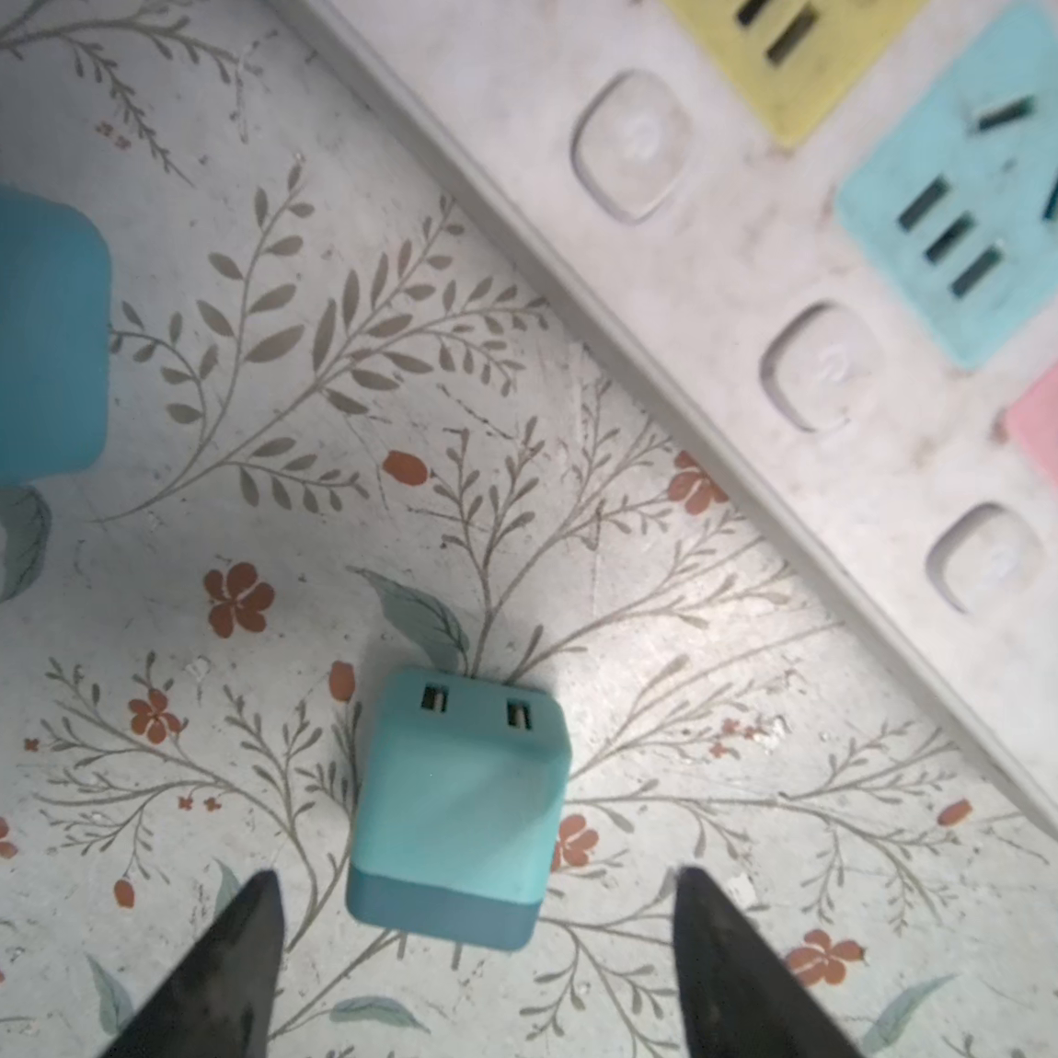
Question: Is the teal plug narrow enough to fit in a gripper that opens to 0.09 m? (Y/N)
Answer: Y.

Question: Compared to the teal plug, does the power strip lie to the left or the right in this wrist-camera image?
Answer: Right.

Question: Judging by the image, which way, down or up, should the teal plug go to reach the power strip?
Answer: Up.

